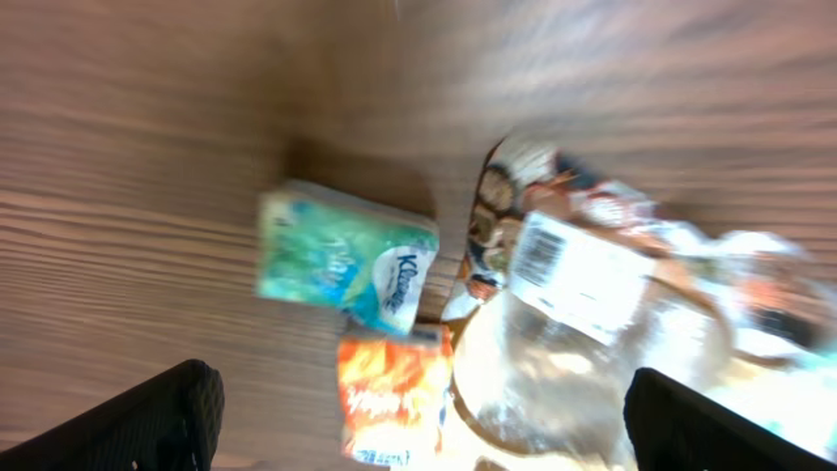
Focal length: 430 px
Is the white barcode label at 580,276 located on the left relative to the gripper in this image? Nope.
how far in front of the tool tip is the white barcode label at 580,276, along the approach 0.078 m.
